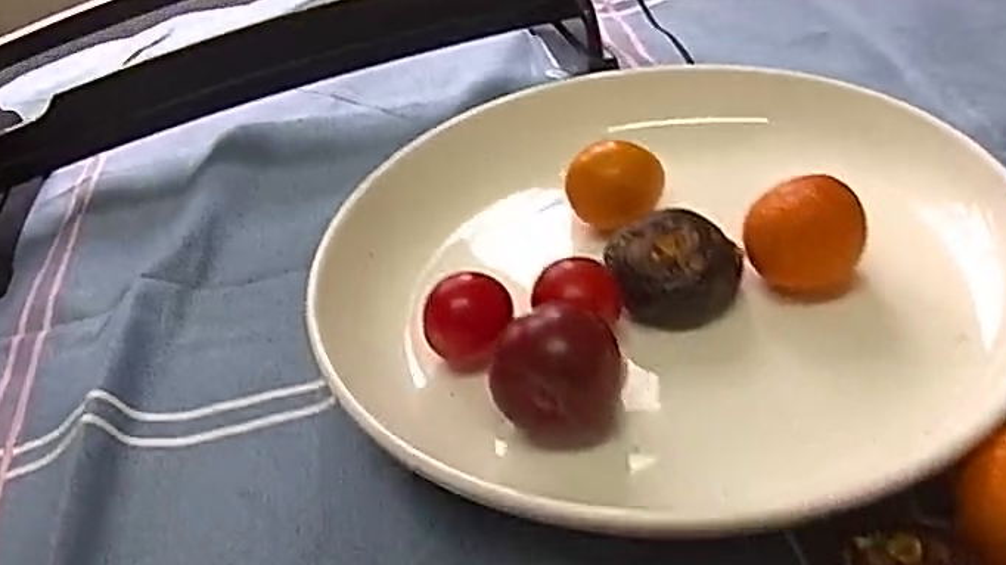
distance camera to the white plate ... 31.4 centimeters
width across the dark plum ... 3.8 centimeters
the brown wrinkled fruit width, estimated ... 4.2 centimeters
dist the brown wrinkled fruit @ (673, 264) to the dark plum @ (553, 372) ... 6.7 centimeters
closer to viewer the dark plum vs the brown wrinkled fruit ... the dark plum
